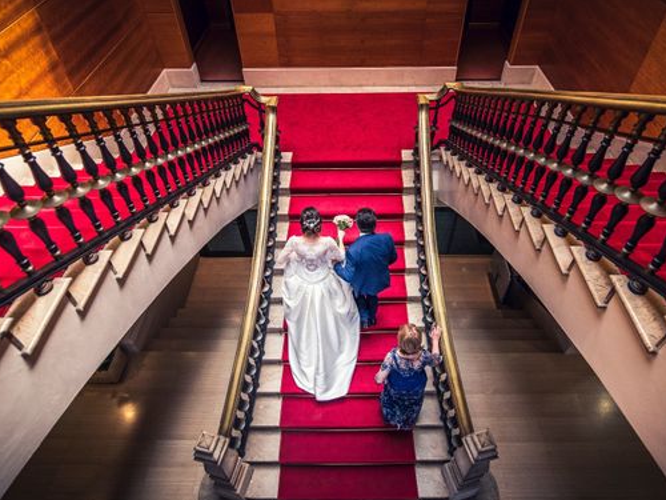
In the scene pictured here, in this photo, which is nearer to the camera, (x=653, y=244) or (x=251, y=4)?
(x=653, y=244)

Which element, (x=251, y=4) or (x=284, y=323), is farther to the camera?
(x=251, y=4)

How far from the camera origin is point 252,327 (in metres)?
3.53

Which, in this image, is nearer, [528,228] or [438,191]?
[528,228]

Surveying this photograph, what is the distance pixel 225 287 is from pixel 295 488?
473 centimetres

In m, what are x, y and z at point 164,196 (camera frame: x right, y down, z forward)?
(-1.32, -0.42, 3.20)

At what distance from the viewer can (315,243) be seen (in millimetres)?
3110

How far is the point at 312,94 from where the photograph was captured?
6500mm

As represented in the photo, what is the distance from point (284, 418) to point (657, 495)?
3693mm

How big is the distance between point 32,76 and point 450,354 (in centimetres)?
452

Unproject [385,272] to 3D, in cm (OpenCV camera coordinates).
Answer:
(43, 18, 328)

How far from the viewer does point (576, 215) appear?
8.87ft

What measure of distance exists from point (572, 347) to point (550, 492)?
87.3 inches

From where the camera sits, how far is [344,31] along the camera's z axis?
19.7 feet

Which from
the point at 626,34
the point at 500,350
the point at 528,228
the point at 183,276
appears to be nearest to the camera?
the point at 528,228

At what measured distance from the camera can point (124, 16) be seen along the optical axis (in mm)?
5373

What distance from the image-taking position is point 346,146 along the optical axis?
528 centimetres

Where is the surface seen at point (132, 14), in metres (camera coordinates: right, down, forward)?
(-2.81, -3.31, 5.58)

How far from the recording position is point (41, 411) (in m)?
2.07

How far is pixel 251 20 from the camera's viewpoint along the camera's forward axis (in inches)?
235

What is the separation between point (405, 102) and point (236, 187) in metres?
3.19

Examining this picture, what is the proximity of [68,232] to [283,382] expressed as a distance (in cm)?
217

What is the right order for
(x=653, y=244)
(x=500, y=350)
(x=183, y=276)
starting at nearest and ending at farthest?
(x=653, y=244) < (x=500, y=350) < (x=183, y=276)
